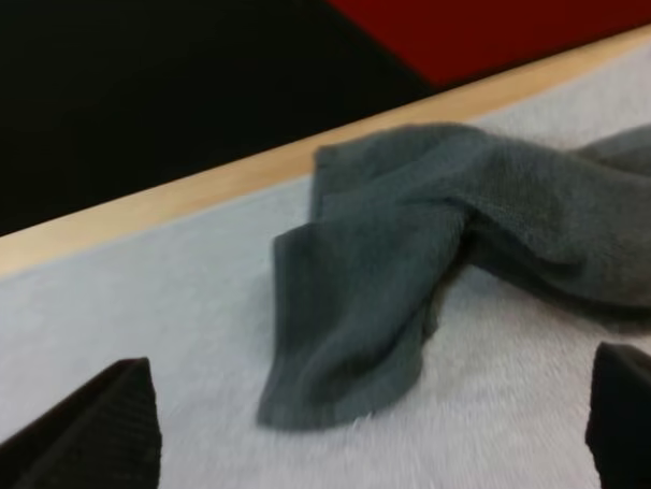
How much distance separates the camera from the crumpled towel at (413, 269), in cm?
approximately 34.6 cm
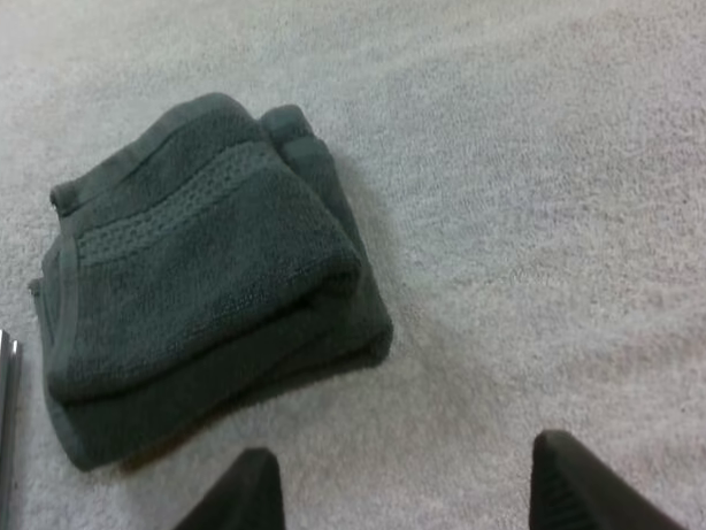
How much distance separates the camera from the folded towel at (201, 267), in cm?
approximately 31.9 cm
